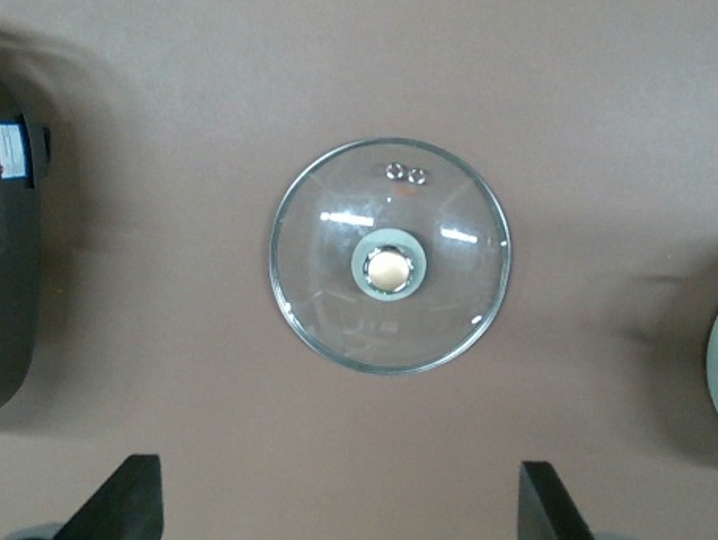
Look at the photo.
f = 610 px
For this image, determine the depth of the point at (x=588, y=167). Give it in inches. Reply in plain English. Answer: It's about 22.9 inches away.
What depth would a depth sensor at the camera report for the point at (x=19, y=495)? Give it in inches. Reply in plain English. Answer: 26.8 inches.
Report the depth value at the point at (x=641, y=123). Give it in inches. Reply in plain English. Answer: 22.5 inches from the camera.
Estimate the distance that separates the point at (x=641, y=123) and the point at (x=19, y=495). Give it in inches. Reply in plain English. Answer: Roughly 30.0 inches.
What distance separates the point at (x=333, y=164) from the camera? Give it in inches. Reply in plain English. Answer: Somewhere near 23.3 inches.
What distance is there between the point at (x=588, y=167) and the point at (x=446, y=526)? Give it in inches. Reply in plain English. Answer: About 16.2 inches.
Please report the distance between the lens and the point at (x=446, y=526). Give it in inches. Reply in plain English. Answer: Somewhere near 26.2 inches.
